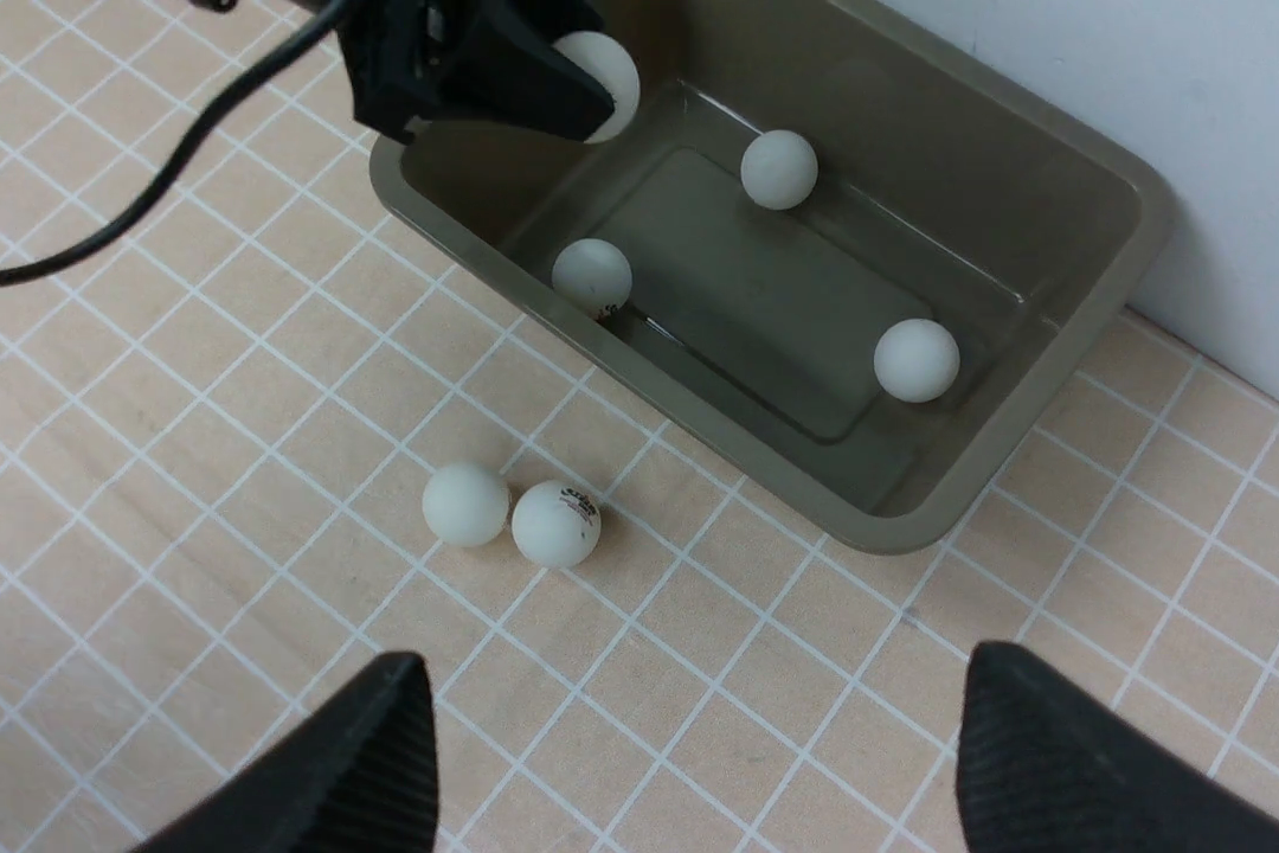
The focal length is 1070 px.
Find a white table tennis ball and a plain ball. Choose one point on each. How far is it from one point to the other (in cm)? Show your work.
White table tennis ball: pixel (917, 359), depth ≈ 51.1 cm
Plain ball: pixel (779, 164), depth ≈ 55.1 cm
Gap across the image ≈ 12.0 cm
Depth gap = 55.1 - 51.1 = 4.0 cm
Distance = sqrt(gap across the image^2 + depth gap^2) = sqrt(12.0^2 + 4.0^2) = 12.6 cm
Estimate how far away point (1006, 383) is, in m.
0.479
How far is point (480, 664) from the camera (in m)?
0.485
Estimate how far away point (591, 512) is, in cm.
48.3
